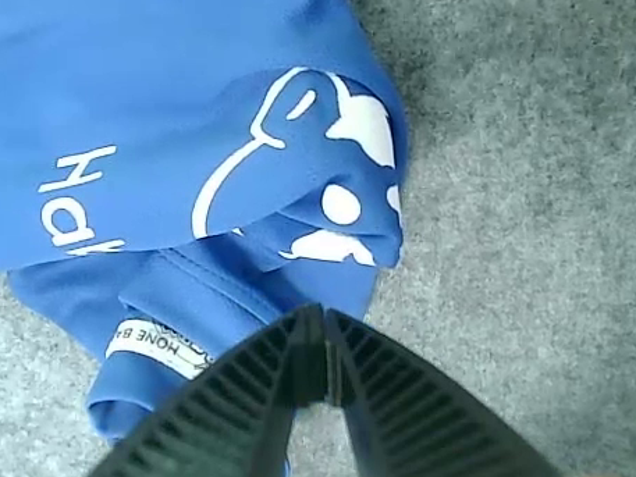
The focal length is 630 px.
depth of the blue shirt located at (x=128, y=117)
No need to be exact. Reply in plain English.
Looking through the camera, the blue shirt located at (x=128, y=117) is about 18 cm away.

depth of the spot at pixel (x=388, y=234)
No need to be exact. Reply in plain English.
Looking through the camera, the spot at pixel (x=388, y=234) is about 16 cm away.

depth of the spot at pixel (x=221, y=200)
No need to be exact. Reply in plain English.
Looking through the camera, the spot at pixel (x=221, y=200) is about 17 cm away.

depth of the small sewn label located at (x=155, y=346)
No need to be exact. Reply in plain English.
Looking through the camera, the small sewn label located at (x=155, y=346) is about 20 cm away.

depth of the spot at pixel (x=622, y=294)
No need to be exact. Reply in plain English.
Looking through the camera, the spot at pixel (x=622, y=294) is about 21 cm away.

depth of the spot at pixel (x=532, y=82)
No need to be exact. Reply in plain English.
Looking through the camera, the spot at pixel (x=532, y=82) is about 20 cm away.

